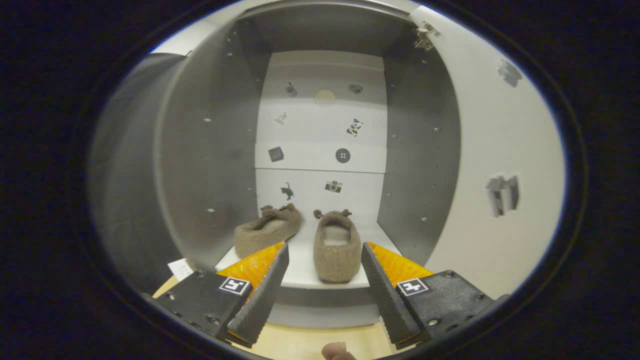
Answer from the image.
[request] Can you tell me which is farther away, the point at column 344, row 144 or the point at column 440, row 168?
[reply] Measured from the camera, the farther of the point at column 344, row 144 and the point at column 440, row 168 is the point at column 344, row 144.
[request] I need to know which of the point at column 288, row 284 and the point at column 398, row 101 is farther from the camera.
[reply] Of the two, the point at column 288, row 284 and the point at column 398, row 101, the farther is the point at column 398, row 101.
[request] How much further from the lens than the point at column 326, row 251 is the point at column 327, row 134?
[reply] From the viewpoint, the point at column 327, row 134 is farther than the point at column 326, row 251 by approximately 194 mm.
